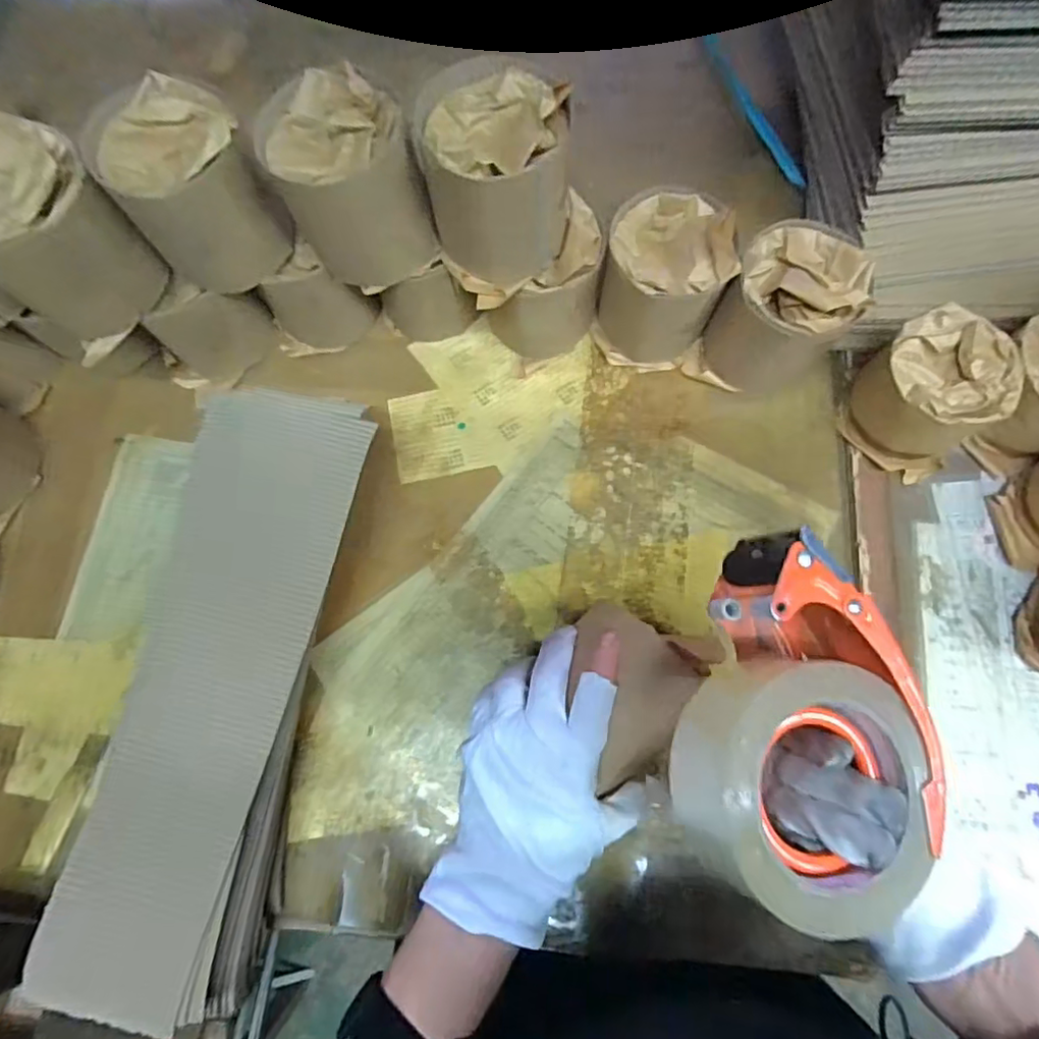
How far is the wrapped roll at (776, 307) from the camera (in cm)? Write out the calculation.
Edges: (833, 229), (742, 395)
Physical size ≈ 15.2 cm
Apparent size = √((833 - 742)² + (395 - 229)²) = 189 px
Focal length ≈ 610 px
Depth = focal length × physical size / apparent size = 610 × 15.2 / 189 = 49.1 cm
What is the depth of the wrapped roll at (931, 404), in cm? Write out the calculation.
Edges: (865, 458), (997, 326)
Physical size ≈ 14.7 cm
Apparent size = √((997 - 865)² + (458 - 326)²) = 187 px
Depth = focal length × physical size / apparent size = 610 × 14.7 / 187 = 48.0 cm
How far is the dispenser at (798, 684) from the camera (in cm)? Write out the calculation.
Edges: (806, 527), (806, 936)
Physical size ≈ 20.2 cm
Apparent size = 936 - 527 = 409 px
Depth = focal length × physical size / apparent size = 610 × 20.2 / 409 = 30.1 cm
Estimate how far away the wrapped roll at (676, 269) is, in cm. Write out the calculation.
Edges: (667, 188), (667, 369)
Physical size ≈ 14.8 cm
Apparent size = 369 - 188 = 181 px
Depth = focal length × physical size / apparent size = 610 × 14.8 / 181 = 49.9 cm
